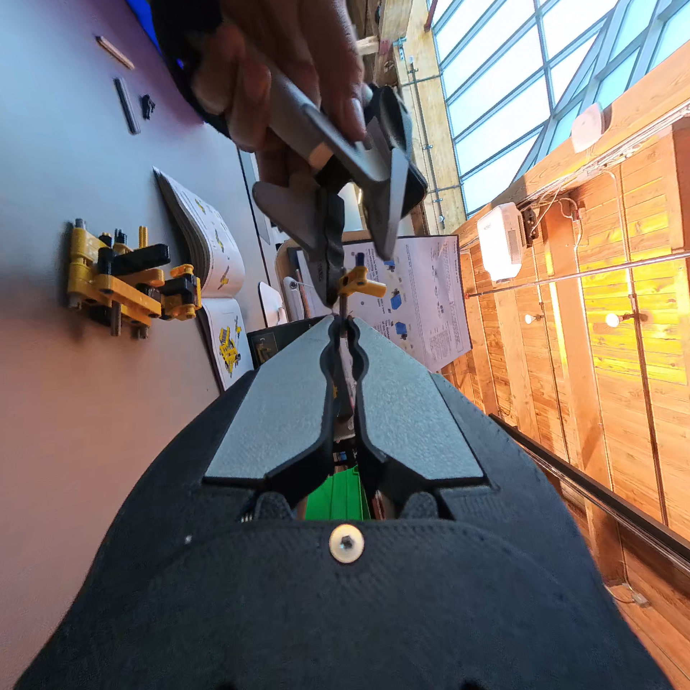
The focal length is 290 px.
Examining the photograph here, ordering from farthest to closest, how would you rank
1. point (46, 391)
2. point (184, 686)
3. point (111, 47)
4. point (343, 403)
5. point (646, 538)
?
1. point (646, 538)
2. point (343, 403)
3. point (111, 47)
4. point (46, 391)
5. point (184, 686)

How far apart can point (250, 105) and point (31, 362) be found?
6.32 inches

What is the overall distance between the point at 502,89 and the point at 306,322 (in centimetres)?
642.5

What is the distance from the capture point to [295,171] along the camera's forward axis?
0.181 metres

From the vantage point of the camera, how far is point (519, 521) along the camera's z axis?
0.057 metres

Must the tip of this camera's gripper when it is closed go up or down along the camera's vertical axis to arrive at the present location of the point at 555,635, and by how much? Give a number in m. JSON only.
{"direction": "down", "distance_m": 0.055}

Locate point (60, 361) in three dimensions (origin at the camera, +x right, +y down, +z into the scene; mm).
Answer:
(-139, 8, 141)

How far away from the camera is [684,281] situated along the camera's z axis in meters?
2.043

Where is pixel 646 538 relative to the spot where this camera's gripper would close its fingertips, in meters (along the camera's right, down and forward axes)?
(2.784, 1.799, 2.518)

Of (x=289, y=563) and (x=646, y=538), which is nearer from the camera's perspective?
(x=289, y=563)

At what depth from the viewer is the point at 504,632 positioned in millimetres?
41

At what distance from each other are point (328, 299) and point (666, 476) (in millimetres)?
4129

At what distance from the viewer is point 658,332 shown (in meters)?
2.487

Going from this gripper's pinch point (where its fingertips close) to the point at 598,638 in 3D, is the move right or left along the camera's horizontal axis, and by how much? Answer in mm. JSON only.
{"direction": "right", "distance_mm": 37}

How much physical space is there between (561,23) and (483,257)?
3.312 metres

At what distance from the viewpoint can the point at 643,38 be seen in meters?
3.026

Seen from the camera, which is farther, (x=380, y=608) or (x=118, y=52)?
(x=118, y=52)

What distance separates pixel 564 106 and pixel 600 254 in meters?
2.450

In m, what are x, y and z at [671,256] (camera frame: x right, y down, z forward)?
(2.244, -0.611, 1.988)

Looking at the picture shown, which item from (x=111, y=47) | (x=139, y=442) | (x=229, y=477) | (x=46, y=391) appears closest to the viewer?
(x=229, y=477)

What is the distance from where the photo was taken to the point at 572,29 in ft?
11.698

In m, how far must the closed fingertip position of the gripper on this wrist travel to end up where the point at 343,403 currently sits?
0.264

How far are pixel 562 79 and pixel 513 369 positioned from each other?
393.1 cm

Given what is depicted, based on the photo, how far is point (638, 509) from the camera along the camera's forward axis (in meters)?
2.777

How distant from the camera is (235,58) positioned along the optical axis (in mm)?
139

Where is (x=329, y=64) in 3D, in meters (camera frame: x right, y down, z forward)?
(-0.008, -0.135, 0.139)

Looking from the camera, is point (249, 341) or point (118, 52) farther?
point (249, 341)
